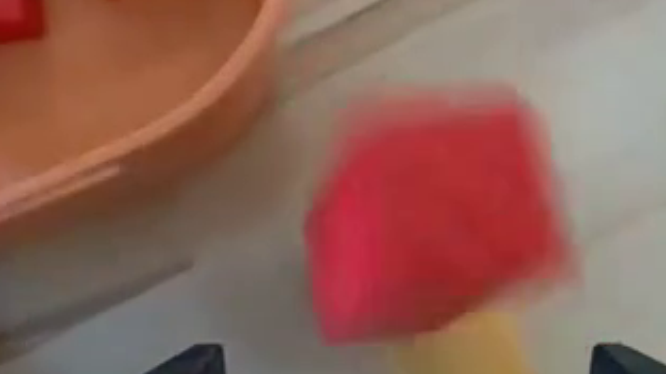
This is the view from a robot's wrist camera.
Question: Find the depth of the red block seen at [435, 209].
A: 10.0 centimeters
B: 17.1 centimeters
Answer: A: 10.0 centimeters

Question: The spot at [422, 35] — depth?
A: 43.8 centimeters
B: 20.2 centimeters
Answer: B: 20.2 centimeters

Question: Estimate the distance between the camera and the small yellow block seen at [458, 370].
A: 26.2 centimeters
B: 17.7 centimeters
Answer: B: 17.7 centimeters

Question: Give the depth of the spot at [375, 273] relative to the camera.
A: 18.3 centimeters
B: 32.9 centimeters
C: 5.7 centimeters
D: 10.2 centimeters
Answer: D: 10.2 centimeters

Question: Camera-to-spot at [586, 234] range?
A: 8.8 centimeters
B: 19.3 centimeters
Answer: B: 19.3 centimeters

